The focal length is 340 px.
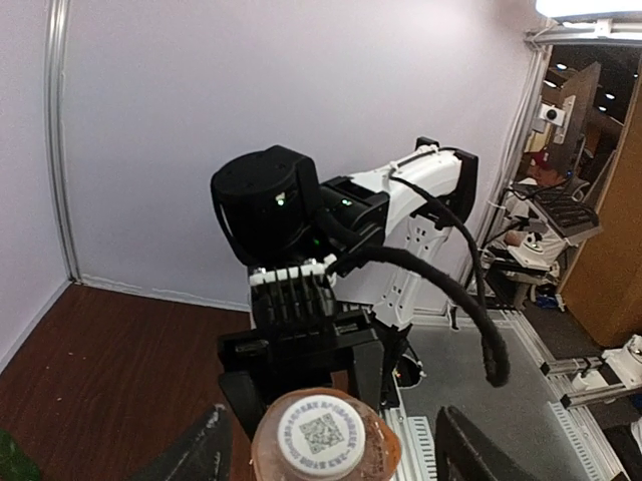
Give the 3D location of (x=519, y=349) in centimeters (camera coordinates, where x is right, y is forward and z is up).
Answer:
(50.1, 77.5, -26.1)

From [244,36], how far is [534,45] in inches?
23.23

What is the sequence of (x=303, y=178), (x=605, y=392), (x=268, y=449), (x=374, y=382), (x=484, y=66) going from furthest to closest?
(x=605, y=392) > (x=484, y=66) > (x=303, y=178) > (x=374, y=382) > (x=268, y=449)

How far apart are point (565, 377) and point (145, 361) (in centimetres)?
98.5

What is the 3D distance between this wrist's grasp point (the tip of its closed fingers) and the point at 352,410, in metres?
0.010

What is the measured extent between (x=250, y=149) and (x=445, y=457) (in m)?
0.644

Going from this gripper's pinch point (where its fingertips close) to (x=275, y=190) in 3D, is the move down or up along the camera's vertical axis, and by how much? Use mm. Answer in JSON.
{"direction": "up", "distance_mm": 90}

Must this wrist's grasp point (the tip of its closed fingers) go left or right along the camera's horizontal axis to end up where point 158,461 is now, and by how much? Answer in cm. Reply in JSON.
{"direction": "left", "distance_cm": 4.0}

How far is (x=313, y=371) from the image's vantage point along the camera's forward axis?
204mm

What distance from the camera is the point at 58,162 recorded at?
582 millimetres

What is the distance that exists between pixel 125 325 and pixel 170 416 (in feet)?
0.831

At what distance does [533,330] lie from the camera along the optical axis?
0.861 meters

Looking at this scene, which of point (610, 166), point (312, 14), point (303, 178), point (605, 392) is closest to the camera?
point (303, 178)

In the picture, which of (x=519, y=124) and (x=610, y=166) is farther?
(x=610, y=166)

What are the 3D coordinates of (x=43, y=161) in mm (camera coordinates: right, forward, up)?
(-641, 550, 199)

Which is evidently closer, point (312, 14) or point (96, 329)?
point (312, 14)

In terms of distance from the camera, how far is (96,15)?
0.461m

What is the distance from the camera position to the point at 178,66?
0.543 metres

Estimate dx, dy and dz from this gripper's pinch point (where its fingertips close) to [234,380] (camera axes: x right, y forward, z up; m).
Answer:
(-0.056, 0.087, -0.022)

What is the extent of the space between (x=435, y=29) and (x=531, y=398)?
2.656 ft

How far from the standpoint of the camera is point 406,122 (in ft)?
2.062

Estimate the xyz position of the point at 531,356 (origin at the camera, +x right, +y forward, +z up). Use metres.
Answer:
(0.532, 0.758, -0.279)

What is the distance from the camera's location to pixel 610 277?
2.010 metres

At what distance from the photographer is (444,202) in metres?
0.473

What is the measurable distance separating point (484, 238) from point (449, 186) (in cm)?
37.8

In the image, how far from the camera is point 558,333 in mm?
2116

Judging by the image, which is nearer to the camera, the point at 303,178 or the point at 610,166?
the point at 303,178
